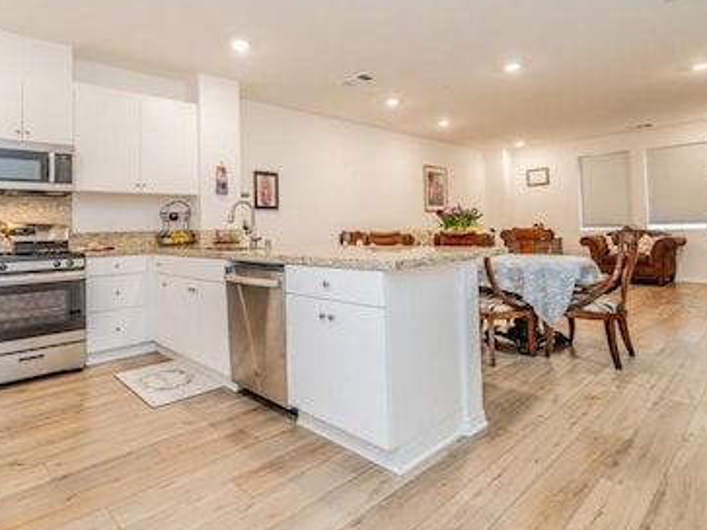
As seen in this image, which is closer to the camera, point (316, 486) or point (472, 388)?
point (316, 486)

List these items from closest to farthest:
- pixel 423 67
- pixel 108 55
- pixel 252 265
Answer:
pixel 252 265 < pixel 108 55 < pixel 423 67

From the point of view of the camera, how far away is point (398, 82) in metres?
4.65

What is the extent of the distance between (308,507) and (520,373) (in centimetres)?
207

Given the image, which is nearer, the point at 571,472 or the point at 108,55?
the point at 571,472

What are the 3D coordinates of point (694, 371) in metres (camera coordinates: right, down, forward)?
(2.27, 0.67, 3.50)

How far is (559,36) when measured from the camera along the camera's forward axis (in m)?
3.68

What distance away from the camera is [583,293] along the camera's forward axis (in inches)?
147

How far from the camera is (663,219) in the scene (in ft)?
26.6

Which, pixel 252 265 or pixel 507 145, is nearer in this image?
pixel 252 265

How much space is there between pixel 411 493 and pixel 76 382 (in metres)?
2.42

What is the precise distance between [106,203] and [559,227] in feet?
26.8

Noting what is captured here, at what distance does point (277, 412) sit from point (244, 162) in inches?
127

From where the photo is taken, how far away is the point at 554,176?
9039 millimetres

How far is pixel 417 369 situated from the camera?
217 centimetres

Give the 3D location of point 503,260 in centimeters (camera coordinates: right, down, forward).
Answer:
(118, -9, 386)

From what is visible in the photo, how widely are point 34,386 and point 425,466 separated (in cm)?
262

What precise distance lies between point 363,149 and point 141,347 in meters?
4.27

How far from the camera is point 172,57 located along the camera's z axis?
358 cm

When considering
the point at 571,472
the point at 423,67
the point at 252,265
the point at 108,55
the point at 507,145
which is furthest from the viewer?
the point at 507,145

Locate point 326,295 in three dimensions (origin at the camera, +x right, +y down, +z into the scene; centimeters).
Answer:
(-15, 12, 220)

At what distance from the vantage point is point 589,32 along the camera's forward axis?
3.63 meters

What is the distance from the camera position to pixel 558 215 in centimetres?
911
